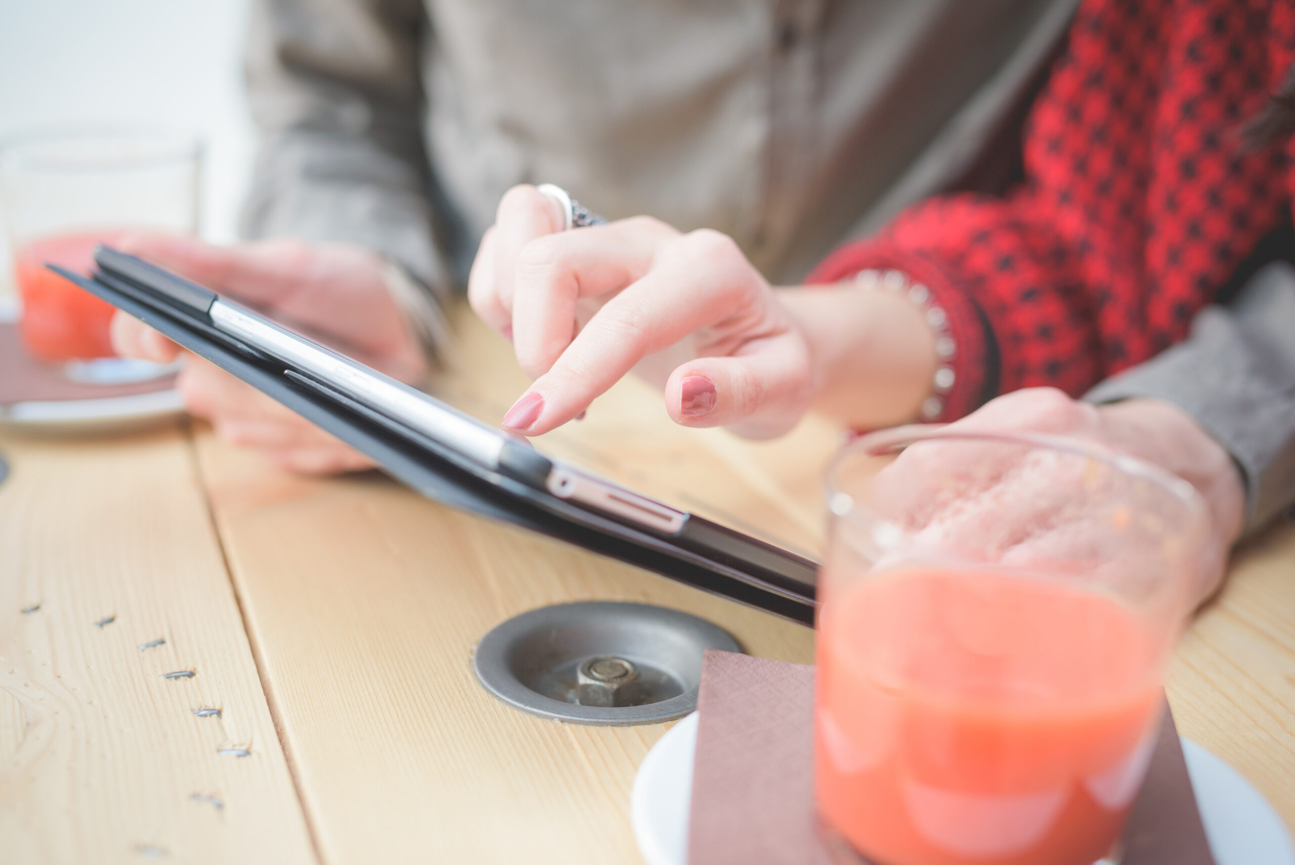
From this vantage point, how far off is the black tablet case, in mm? 308
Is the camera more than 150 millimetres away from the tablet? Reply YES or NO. YES
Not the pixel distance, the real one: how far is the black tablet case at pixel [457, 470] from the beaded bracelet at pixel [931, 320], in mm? 290
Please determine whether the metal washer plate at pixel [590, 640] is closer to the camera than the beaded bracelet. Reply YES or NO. YES
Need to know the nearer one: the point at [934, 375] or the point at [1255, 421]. point at [1255, 421]
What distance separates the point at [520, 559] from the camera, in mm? 433
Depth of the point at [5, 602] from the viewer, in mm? 400
